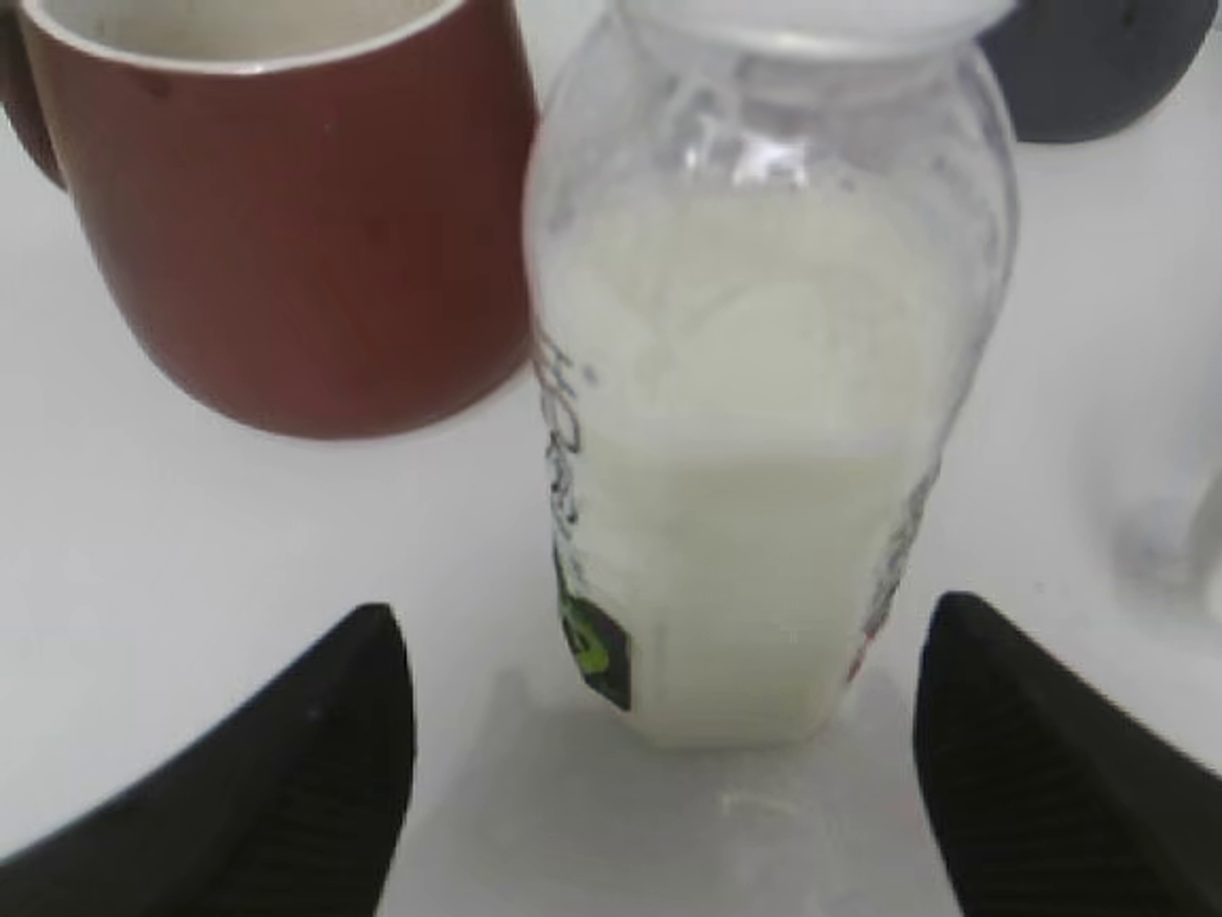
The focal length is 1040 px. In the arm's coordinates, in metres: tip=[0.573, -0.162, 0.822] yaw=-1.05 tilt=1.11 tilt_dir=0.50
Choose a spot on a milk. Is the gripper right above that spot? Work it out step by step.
Milk: pixel (752, 424)
Going straight down, the gripper lands at: (660, 850)
Error right in the picture ≈ 0.007 m
Error up in the picture ≈ 0.014 m
Picture right, in the arm's axes = (cos(yaw), sin(yaw)) = (cos(-1.05), sin(-1.05)) = (0.498, -0.867)
Picture up, in the arm's axes = (-sin(yaw), cos(yaw)) = (0.867, 0.498)
Move = error right × picture right + error up × picture up = 0.007 × (0.498, -0.867) + 0.014 × (0.867, 0.498) = (0.016, 0.001) m
New position = tip + move = (0.573, -0.162) + (0.016, 0.001) = (0.589, -0.161) m
Distance to move = √(0.016² + 0.001²) = 0.016 m
Lined up (within 0.02 m)? 0.016 < 0.02, so yes
